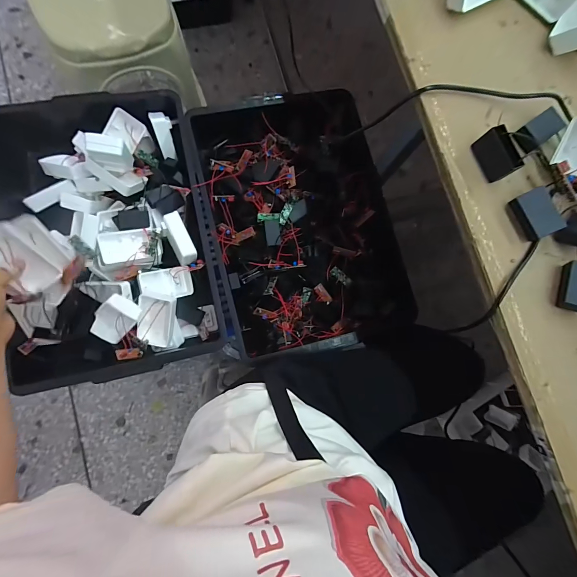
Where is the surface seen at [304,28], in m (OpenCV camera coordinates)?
(0.065, -1.077, 1.283)

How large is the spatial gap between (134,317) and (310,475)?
0.365 m

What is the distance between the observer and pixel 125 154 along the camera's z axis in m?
0.539

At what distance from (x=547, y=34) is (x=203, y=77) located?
1.133 metres

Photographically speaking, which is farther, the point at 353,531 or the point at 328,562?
the point at 353,531

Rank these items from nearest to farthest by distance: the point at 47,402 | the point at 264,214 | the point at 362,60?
1. the point at 264,214
2. the point at 47,402
3. the point at 362,60

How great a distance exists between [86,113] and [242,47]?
2.946ft

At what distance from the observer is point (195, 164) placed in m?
0.569

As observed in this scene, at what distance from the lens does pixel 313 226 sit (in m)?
0.653

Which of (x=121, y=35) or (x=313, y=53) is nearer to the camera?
(x=121, y=35)

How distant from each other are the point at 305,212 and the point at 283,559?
1.827 ft

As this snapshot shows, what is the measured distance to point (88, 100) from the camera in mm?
586

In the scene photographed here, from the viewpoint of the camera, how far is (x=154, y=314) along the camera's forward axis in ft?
1.773

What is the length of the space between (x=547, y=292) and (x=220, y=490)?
0.383 meters

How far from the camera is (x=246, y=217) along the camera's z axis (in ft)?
2.035

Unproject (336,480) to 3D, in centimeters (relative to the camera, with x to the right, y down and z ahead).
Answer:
(4.2, 17.0, 27.4)

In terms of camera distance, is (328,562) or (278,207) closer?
(328,562)

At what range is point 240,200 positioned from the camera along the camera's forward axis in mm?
618

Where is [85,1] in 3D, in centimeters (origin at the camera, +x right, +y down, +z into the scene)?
(-43.8, -61.8, 66.8)

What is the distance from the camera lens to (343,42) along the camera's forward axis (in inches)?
51.22

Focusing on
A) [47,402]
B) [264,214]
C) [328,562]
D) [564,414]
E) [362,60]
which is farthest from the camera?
[362,60]

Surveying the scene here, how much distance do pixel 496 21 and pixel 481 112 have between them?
0.138 meters

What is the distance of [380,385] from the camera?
0.631 meters
